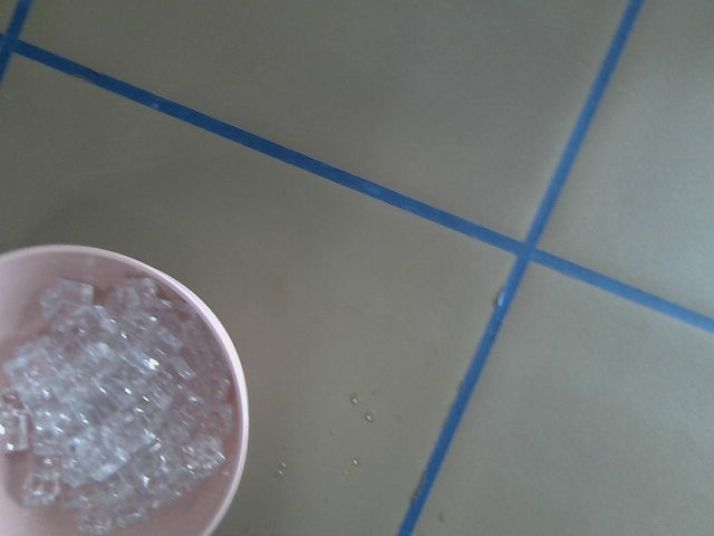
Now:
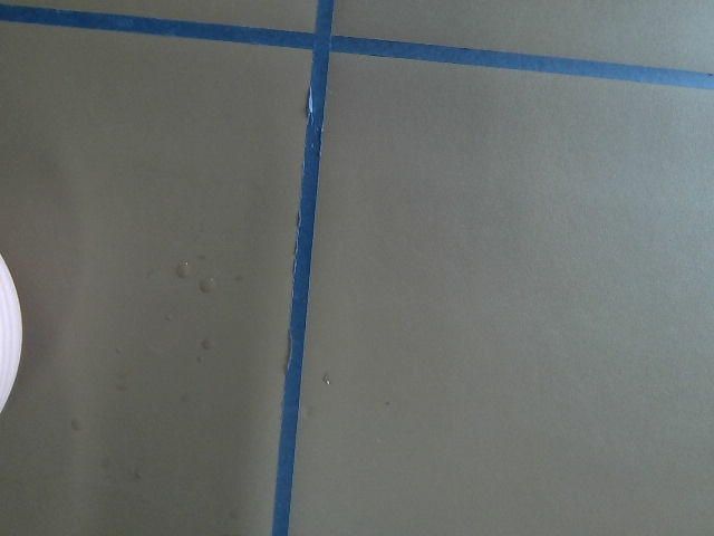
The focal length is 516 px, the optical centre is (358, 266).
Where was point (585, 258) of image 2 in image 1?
[677, 485]
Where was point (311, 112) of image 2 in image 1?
[499, 304]
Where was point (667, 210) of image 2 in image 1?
out of view
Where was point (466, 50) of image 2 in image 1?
[640, 292]
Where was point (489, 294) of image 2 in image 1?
[592, 490]
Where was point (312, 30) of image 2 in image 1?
[522, 240]
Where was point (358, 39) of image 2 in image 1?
[556, 257]
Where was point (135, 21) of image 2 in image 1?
[381, 189]
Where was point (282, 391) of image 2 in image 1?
[404, 516]
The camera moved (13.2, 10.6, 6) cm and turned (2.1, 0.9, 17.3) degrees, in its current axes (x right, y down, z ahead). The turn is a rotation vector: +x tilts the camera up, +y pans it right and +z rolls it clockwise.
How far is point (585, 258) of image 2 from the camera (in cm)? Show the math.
Match in image 1: (677, 485)
Lens distortion: small
With the camera's turn undone = (677, 485) rotated by (-2.1, -0.9, -17.3) degrees = (723, 400)
Shift in y = 400 - 258 = 142 px
Pixels from centre = 400 - 266 = 134 px
Depth = (focal length × move down - pixels from centre × move ahead) / shift = (516 × 10.6 - 134 × 6) / 142 = (5469.6 - 804) / 142 = 4665.6 / 142 = 32.9 cm
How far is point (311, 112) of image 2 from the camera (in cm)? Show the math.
Match in image 1: (499, 304)
Lens distortion: small
With the camera's turn undone = (499, 304) rotated by (-2.1, -0.9, -17.3) degrees = (498, 280)
Shift in x = 498 - 311 = 187 px
Pixels from centre = 498 - 358 = 140 px
Depth = (focal length × move right - pixels from centre × move ahead) / shift = (516 × 13.2 - 140 × 6) / 187 = (6811.2 - 840) / 187 = 5971.2 / 187 = 31.9 cm
